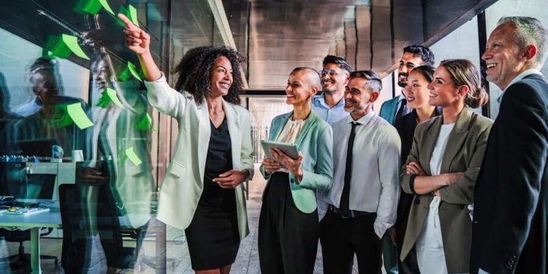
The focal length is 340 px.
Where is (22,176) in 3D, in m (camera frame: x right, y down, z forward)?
(-0.96, 0.15, 1.29)

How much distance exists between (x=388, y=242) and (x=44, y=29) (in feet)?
7.29

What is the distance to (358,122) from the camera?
1.78 metres

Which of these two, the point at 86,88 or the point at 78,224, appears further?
the point at 78,224

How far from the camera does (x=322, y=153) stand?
1664 millimetres

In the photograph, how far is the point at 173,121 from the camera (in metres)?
2.99

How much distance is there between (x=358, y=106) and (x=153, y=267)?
2407mm

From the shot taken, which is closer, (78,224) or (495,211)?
(495,211)

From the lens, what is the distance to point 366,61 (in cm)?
755

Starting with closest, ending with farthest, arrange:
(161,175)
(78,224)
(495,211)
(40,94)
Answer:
(495,211) → (40,94) → (78,224) → (161,175)

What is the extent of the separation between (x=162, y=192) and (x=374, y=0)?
350 cm

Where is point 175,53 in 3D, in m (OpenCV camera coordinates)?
(-0.88, -0.74, 3.03)

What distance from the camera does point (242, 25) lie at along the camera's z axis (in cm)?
487

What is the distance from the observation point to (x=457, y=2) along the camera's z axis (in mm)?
3777

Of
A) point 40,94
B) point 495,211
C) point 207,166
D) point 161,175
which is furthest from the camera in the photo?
point 161,175

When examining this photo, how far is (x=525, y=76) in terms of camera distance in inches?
44.8

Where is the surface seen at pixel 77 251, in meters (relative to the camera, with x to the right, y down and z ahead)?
(-1.21, 0.71, 2.10)

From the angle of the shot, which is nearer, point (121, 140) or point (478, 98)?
point (478, 98)

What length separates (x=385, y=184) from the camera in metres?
1.63

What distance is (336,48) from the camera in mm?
6176

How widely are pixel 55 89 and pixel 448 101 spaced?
67.7 inches

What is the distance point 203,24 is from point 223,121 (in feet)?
8.90

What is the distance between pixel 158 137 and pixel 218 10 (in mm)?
2244
